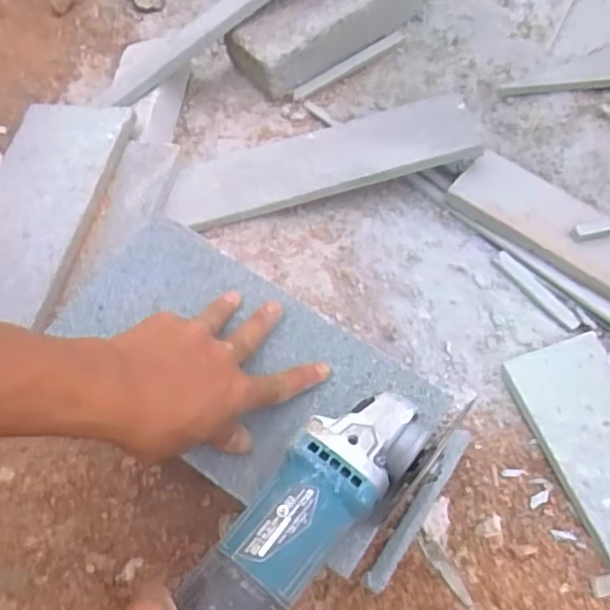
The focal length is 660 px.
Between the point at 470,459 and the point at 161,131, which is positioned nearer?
the point at 470,459

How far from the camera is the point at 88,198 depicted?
0.644 m

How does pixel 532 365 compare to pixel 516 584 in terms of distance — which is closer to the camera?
pixel 516 584

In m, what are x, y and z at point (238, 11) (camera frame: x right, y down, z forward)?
(-0.072, -0.318, 0.715)

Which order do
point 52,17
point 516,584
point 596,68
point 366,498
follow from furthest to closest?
point 52,17
point 596,68
point 516,584
point 366,498

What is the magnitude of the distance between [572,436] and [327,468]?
0.798 ft

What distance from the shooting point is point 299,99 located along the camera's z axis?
2.432 feet

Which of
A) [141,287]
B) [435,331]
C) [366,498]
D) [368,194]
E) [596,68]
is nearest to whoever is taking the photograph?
[366,498]

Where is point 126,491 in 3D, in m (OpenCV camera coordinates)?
(-0.139, 0.145, 0.510)

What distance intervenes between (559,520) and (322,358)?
225mm

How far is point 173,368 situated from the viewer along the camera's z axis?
1.316 ft

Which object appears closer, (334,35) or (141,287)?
(141,287)

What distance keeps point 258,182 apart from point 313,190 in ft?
0.181

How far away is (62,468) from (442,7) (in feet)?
2.161

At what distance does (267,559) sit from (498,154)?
1.544 feet

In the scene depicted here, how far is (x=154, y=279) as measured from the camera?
1.729 ft

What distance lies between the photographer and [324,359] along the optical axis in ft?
1.618

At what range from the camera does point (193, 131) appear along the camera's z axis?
2.437 feet

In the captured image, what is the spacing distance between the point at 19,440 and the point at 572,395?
1.528 feet

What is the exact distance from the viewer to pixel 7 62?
875mm

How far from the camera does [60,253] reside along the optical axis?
2.017 ft

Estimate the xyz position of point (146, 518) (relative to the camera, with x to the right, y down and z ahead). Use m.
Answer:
(-0.121, 0.163, 0.499)

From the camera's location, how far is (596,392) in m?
0.550
